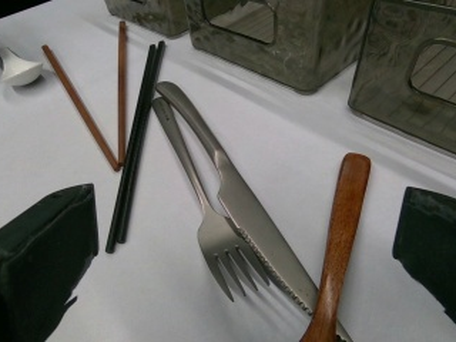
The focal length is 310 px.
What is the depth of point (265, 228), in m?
0.165
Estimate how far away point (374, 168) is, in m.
0.185
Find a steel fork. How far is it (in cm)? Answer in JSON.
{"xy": [227, 251], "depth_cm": 16.1}
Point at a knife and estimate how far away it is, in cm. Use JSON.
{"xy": [257, 228], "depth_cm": 16.6}
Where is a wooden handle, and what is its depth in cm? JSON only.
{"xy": [352, 177], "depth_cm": 17.6}
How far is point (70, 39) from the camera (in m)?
0.385
